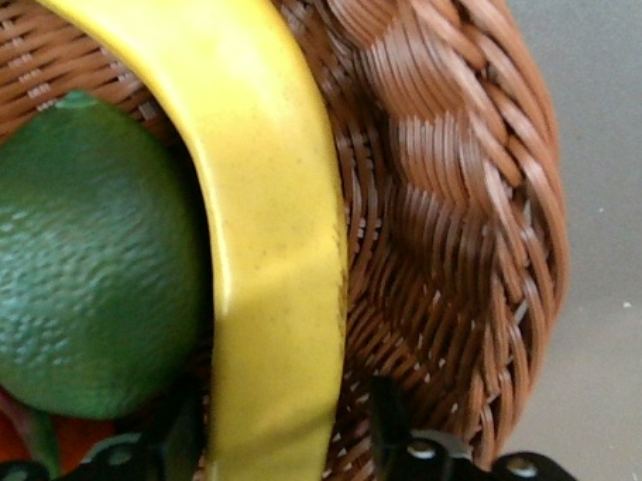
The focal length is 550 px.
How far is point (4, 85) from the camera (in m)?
0.171
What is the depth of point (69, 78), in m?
0.169
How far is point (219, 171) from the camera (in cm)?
12.6
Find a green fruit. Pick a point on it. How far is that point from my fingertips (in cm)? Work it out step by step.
Where the fingertips would meet: pixel (284, 402), depth ≈ 16.4 cm
Green fruit: pixel (83, 261), depth ≈ 12.3 cm
Ahead = object depth - fingertip depth = 12.3 - 16.4 = -4.1 cm
Right of the fingertips ≈ -4.3 cm
Down from the fingertips ≈ -4.7 cm
Distance = sqrt(ahead^2 + right^2 + down^2) = sqrt((-4.1)^2 + (-4.3)^2 + (-4.7)^2) = 7.6 cm
